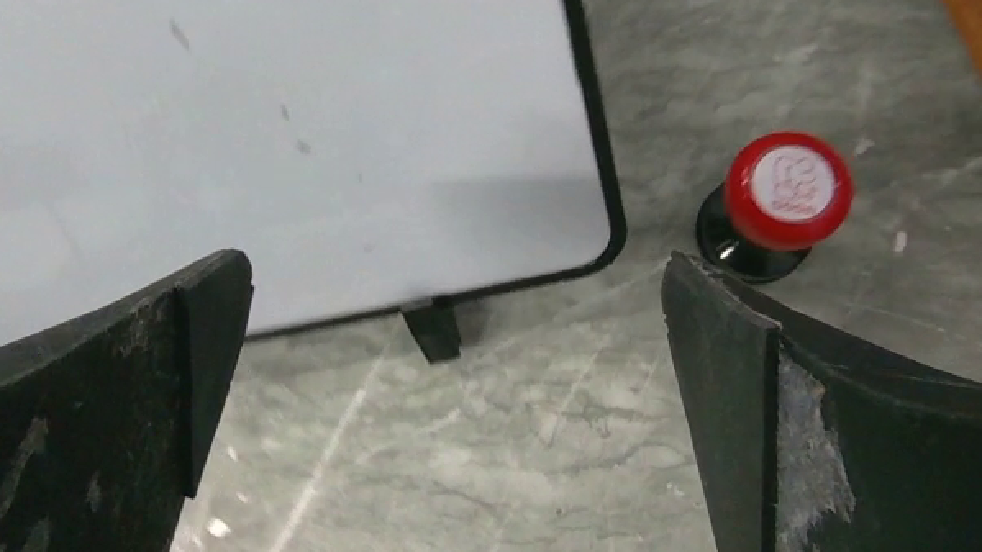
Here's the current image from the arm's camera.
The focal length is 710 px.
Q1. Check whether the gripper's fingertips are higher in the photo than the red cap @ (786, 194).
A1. No.

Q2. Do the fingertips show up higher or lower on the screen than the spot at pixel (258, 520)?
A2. In the 2D image, the fingertips appear higher than the spot at pixel (258, 520).

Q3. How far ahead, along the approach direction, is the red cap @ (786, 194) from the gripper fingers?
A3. Estimated 49 millimetres.

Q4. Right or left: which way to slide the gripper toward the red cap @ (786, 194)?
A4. Right, I think.

